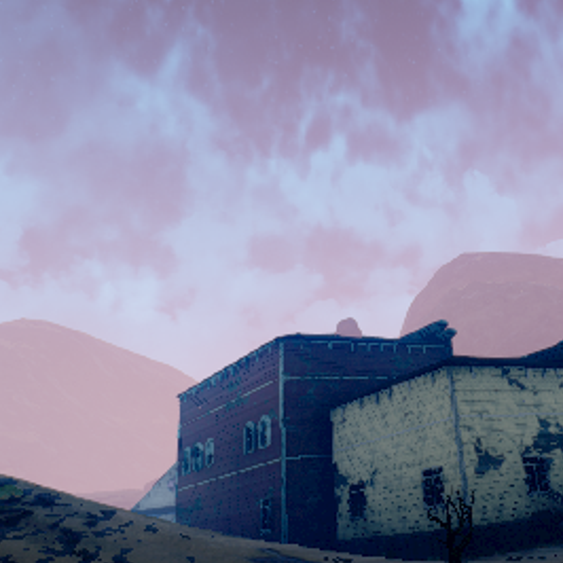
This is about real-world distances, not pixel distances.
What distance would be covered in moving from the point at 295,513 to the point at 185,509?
46.7ft

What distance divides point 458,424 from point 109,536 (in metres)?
13.5

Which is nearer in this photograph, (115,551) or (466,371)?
(115,551)

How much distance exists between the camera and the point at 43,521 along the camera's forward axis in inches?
838

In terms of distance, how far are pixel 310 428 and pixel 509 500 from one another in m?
12.7

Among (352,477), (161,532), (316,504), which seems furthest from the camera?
(316,504)

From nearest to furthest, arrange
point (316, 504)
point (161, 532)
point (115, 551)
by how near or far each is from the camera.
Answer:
point (115, 551), point (161, 532), point (316, 504)

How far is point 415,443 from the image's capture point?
3026cm

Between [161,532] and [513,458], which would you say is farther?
[513,458]

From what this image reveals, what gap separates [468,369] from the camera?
95.1ft

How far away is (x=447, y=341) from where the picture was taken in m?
44.0

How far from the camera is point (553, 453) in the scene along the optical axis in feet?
97.0

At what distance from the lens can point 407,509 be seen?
99.8 ft

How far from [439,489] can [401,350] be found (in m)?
11.8

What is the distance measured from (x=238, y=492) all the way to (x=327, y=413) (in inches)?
275

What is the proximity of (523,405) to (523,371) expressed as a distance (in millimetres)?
1533

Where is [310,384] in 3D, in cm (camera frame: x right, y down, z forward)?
(205, 541, 3878)

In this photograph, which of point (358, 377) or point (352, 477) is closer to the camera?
point (352, 477)

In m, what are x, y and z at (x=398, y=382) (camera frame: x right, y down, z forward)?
(5.64, 4.49, 31.40)

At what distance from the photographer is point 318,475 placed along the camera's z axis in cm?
3747

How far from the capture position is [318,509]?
121 feet

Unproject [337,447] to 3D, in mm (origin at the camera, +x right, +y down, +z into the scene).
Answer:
(3322, 8225, 36231)

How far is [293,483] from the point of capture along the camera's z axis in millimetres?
36780
